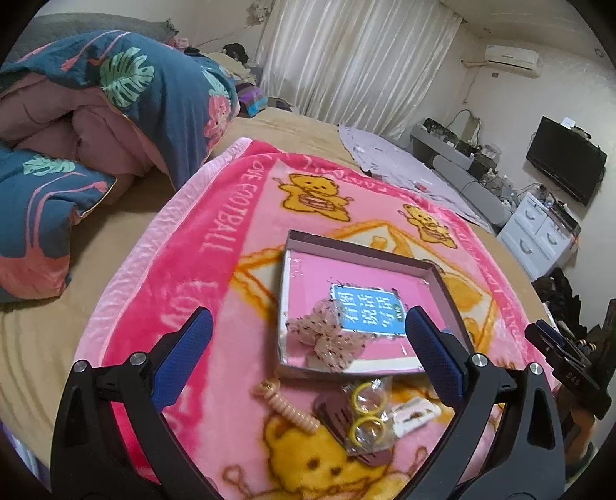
1. How far does the sheer dotted fabric bow at x=327, y=339 lie from the point of view of this shot, in millimetres? Tell me briefly.
Roughly 244 mm.
2. Estimate the distance between the camera and the surface at x=212, y=405. Answer in millimetres. Tell me briefly.
Roughly 176 mm.
3. Between the surface at x=319, y=239 and the sheer dotted fabric bow at x=327, y=339, what's the distance, in millimetres? Tell me briefly.
Estimated: 182 mm.
4. Depth check: which is nearer the camera, the surface at x=371, y=252 or the surface at x=292, y=149? Tell me briefly.
The surface at x=371, y=252 sits closer.
5. What's the distance to the surface at x=285, y=295 from the camera position, in millimetres? Tell me briefly.
Depth: 315 mm.
